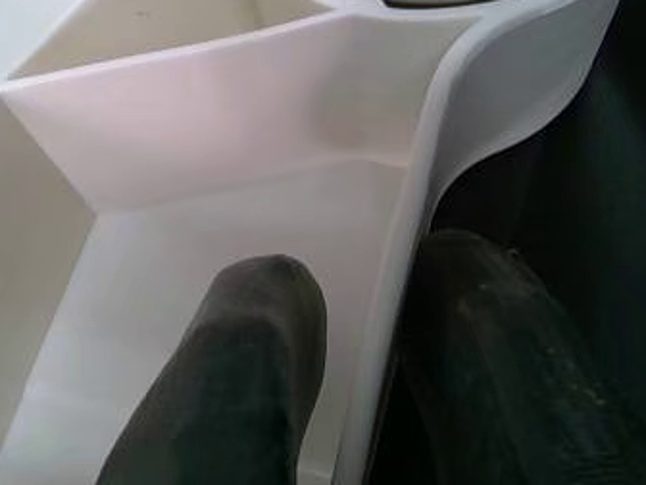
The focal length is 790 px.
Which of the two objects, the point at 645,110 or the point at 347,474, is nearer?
the point at 347,474

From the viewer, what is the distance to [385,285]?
0.084 metres

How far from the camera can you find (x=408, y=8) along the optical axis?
10.2 centimetres

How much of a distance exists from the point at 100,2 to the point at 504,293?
0.090 m

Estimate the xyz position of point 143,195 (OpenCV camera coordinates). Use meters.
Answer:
(-0.034, -0.009, 0.147)

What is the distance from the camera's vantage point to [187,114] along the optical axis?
0.409 feet

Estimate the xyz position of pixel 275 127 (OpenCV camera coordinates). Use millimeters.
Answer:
(-8, -19, 130)

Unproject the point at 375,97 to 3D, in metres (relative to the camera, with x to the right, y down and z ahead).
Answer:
(0.008, -0.022, 0.120)

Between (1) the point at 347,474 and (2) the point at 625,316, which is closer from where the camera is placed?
(1) the point at 347,474

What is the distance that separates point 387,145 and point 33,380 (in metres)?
0.075

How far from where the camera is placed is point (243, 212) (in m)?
0.144

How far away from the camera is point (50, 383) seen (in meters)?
0.137

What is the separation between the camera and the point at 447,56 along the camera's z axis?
3.93 inches

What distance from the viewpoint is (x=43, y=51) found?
0.131 m

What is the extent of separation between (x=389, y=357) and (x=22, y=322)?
78 mm

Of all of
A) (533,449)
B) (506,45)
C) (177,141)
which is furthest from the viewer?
(177,141)

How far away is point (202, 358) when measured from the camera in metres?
0.069

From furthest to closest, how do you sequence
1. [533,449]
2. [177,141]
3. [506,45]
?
[177,141], [506,45], [533,449]

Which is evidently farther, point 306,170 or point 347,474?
point 306,170

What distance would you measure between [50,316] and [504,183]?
8.5cm

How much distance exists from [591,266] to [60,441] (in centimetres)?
9.3

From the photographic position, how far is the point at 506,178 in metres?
0.136
